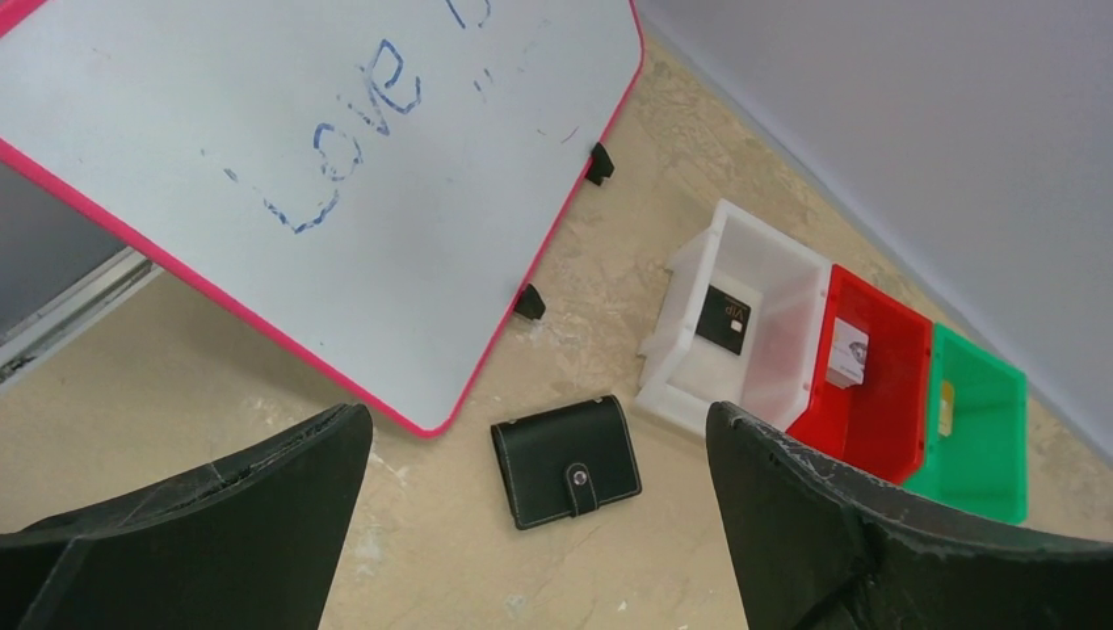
To spot the red bin at column 860, row 423 near the end of an edge-to-edge sweep of the photo, should the sweep begin at the right or left edge? left
Pushed sideways the long way to the frame's border, which border does the red bin at column 860, row 423 hit, left or right? left
